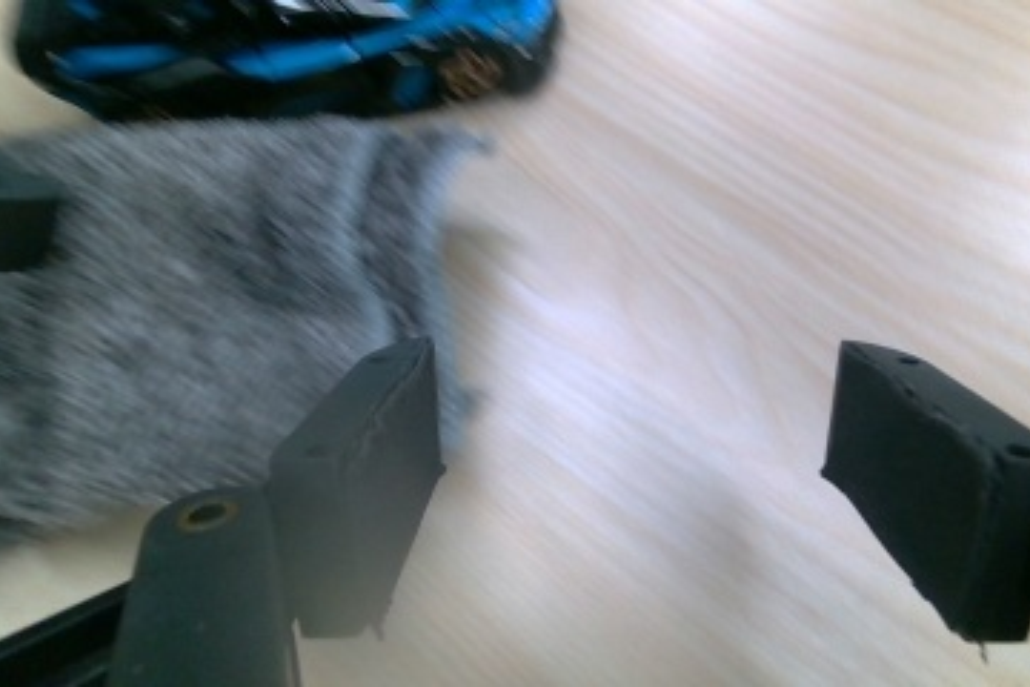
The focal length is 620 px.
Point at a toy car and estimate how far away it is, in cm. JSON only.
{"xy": [135, 58], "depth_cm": 16.7}
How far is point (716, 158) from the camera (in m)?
0.185
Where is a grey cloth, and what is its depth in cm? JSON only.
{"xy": [241, 270], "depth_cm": 14.2}
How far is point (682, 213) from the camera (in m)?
0.177
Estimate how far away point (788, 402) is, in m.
0.152
